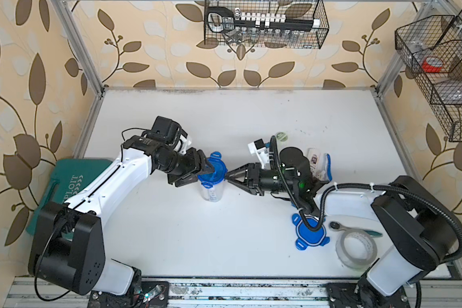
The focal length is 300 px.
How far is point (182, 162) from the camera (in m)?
0.74
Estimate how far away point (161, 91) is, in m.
1.22
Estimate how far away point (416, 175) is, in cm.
102.6
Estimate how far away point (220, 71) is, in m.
1.19
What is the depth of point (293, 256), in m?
0.82
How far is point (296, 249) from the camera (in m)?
0.83
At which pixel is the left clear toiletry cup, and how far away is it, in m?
(214, 194), 0.871 m
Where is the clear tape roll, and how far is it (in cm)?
(356, 249), 83.1 cm
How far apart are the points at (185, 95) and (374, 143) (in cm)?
73.5
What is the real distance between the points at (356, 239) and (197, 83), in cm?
79.5
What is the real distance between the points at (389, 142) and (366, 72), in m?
0.30
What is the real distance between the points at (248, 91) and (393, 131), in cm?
57.6
